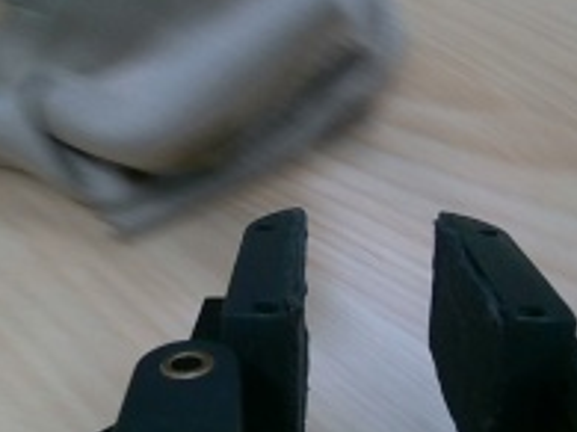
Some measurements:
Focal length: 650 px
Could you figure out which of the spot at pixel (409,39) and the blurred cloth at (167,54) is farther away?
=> The spot at pixel (409,39)
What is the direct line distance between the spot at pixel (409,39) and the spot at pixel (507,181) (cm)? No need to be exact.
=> 6 cm
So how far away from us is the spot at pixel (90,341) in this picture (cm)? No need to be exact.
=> 15 cm
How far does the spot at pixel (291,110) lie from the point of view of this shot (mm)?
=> 187 mm
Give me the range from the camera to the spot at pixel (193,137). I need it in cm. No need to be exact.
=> 17 cm
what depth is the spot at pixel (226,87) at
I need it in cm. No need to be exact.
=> 17 cm
